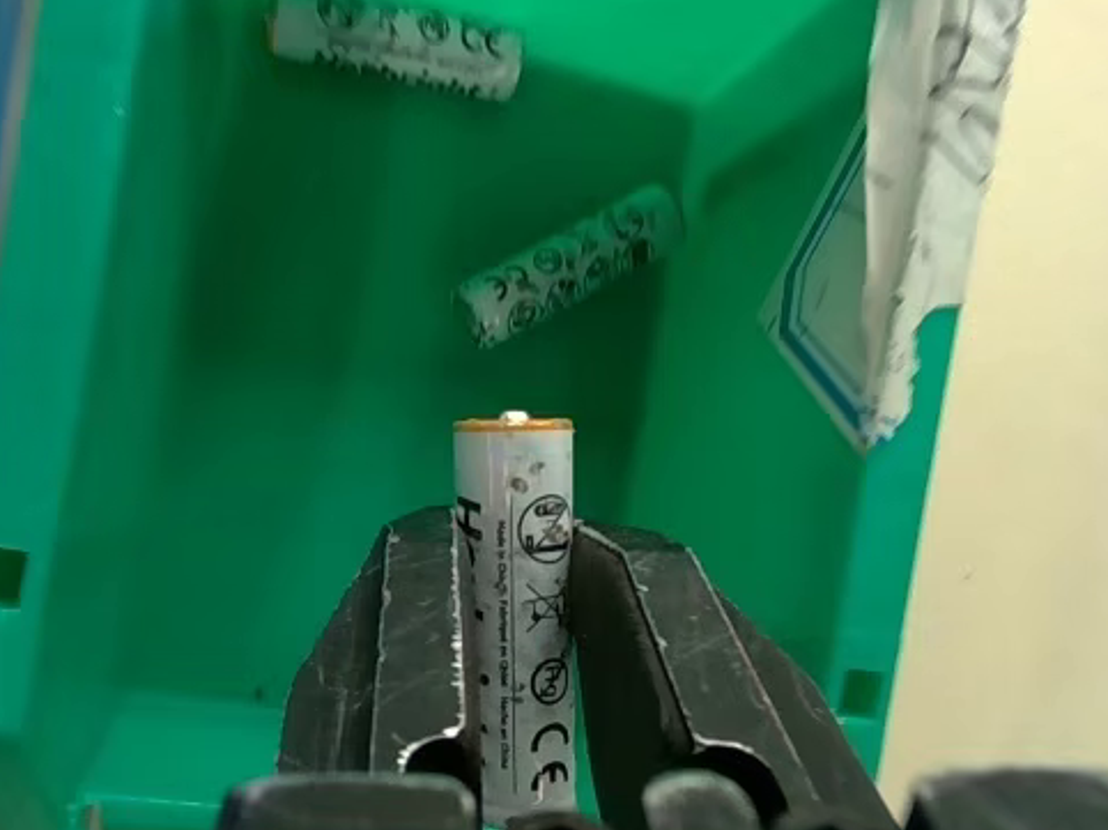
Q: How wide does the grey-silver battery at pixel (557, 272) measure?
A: Maybe 0.015 m.
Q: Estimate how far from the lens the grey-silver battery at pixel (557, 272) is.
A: Roughly 0.196 m from the viewpoint.
